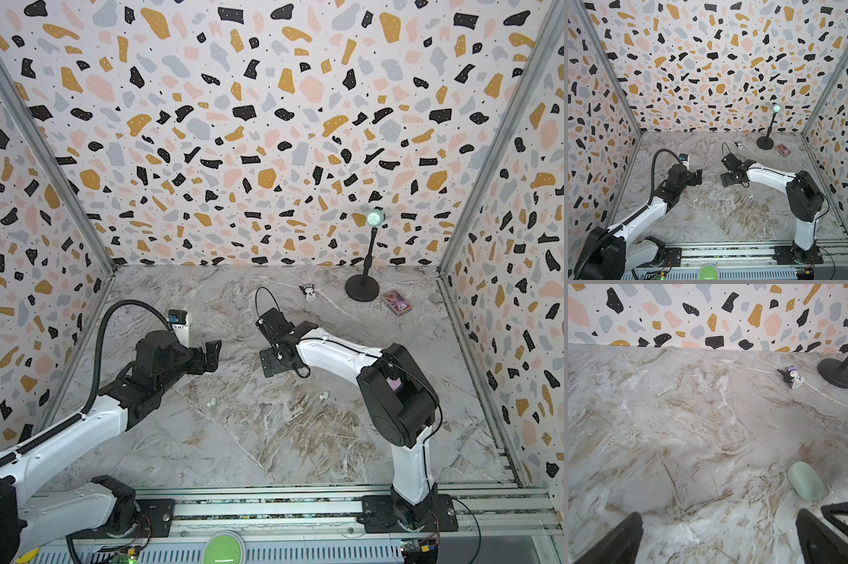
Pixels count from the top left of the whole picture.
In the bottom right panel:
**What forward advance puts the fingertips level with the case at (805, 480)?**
That'd be 0.136 meters.

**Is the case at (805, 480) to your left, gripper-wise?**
no

